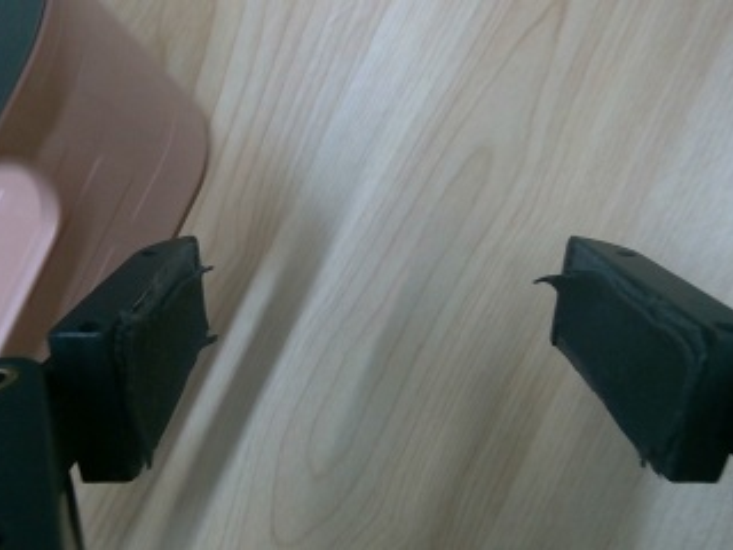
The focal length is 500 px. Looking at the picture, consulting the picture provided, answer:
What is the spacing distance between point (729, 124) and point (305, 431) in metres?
0.137

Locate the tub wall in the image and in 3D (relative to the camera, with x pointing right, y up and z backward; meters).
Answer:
(104,173), at (-0.066, 0.026, -0.121)

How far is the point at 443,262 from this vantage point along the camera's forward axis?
0.140m

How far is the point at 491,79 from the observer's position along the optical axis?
145 millimetres

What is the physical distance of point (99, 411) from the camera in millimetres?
68

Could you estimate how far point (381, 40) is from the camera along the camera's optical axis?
0.510 feet

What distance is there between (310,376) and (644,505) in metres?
0.089

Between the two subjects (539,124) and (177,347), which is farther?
(539,124)

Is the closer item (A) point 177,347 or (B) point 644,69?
(A) point 177,347

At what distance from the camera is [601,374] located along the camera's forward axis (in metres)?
0.089

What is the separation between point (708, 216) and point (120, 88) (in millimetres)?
148

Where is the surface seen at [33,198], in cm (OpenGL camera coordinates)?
(-7.2, 1.7, -10.3)

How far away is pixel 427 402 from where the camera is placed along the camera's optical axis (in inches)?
5.31

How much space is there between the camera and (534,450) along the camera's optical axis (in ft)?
0.415

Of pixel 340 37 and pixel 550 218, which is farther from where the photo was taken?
pixel 340 37

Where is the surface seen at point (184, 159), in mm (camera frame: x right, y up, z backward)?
(-57, 36, -151)

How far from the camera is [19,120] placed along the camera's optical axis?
9.5cm

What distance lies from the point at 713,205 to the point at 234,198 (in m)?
0.133
